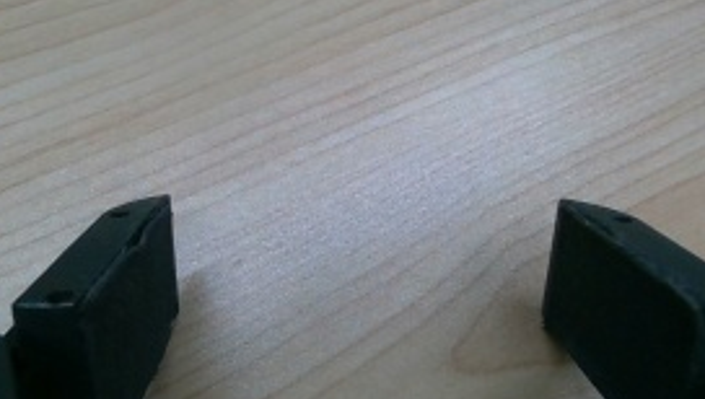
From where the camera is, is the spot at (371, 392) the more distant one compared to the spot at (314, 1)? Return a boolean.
False
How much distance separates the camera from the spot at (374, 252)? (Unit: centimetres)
11.0
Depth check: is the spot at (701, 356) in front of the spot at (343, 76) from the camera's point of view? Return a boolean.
True
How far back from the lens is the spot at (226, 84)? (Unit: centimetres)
12.8
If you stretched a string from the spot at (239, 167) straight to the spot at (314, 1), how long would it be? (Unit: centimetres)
5.3
